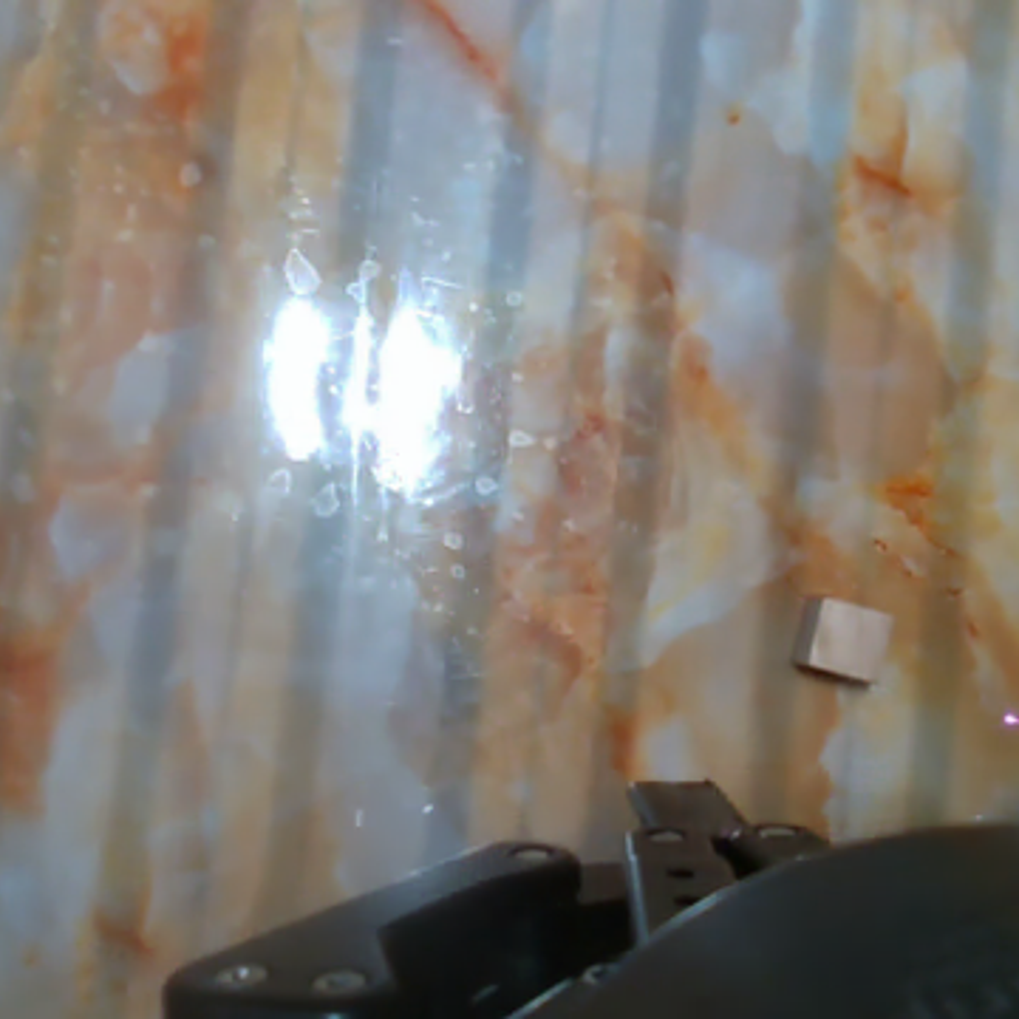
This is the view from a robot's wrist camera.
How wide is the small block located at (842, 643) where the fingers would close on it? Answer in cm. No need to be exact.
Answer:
2
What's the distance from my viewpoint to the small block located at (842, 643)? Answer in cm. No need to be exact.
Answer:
35
